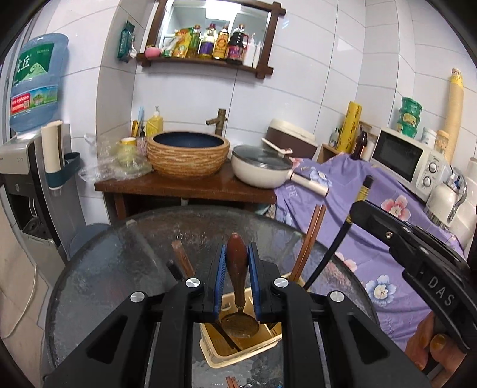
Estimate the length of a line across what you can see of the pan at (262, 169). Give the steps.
Physical size ≈ 37.1 cm
Edges: (231, 160), (313, 180)
Size in the image = √((313 - 231)² + (180 - 160)²) = 84 px
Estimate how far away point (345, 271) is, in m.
0.45
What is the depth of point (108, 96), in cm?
55.6
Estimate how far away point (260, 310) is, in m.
0.07
